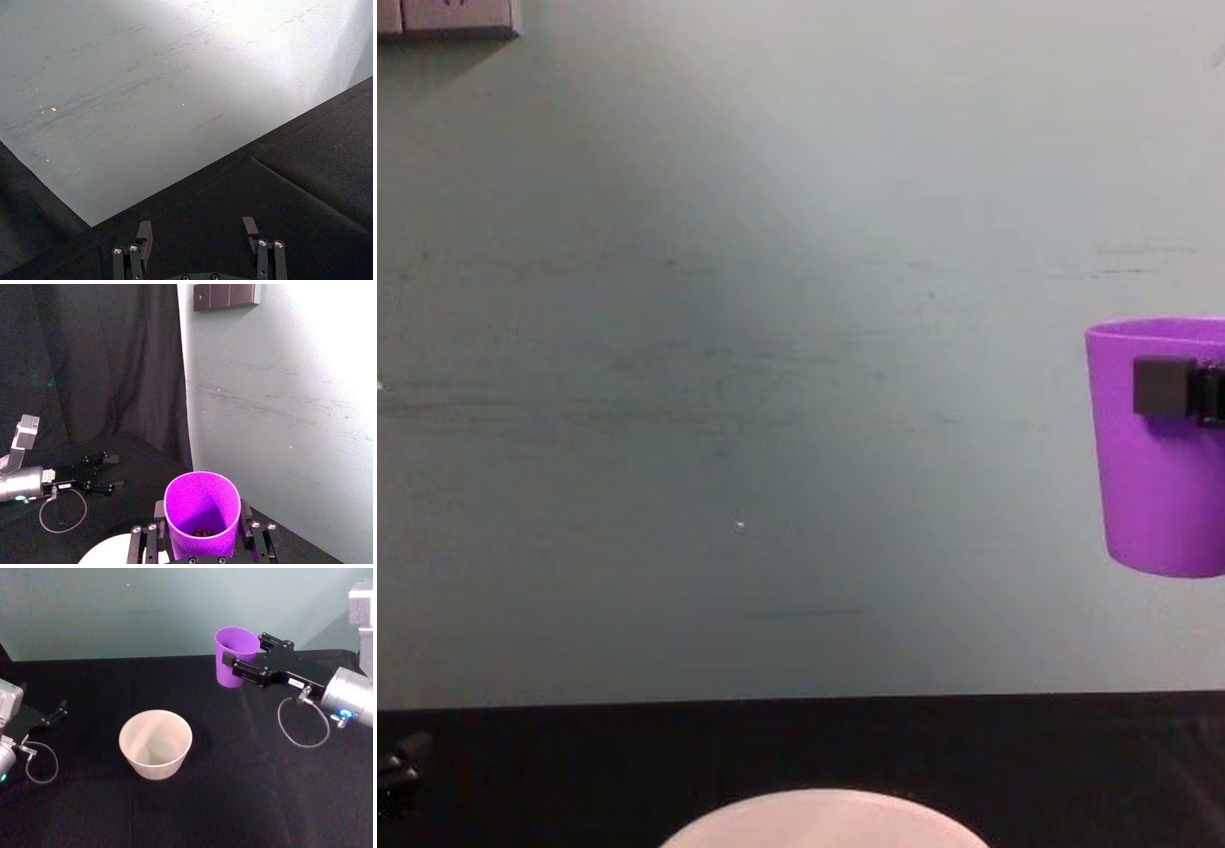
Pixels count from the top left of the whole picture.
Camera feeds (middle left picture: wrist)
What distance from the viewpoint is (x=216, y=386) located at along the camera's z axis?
0.913 m

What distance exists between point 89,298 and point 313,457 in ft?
2.891

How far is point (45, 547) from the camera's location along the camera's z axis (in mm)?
438

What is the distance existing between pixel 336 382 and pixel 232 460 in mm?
480

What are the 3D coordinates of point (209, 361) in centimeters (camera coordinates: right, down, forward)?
(9.1, -25.3, 91.2)

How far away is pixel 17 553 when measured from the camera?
42.8 cm

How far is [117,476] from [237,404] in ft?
1.609

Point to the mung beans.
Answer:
(201, 533)

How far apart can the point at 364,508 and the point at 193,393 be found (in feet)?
2.332

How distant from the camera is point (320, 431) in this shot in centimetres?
65.4

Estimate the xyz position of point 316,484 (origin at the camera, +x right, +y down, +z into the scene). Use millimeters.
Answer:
(401, 184, 699)

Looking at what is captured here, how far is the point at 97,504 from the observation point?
0.551m

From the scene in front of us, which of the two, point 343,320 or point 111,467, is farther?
point 111,467

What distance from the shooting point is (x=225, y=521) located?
16.8 cm

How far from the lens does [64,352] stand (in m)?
0.772

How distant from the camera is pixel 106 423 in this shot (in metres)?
0.941

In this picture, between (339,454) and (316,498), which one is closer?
(339,454)

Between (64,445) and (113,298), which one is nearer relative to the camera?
(113,298)
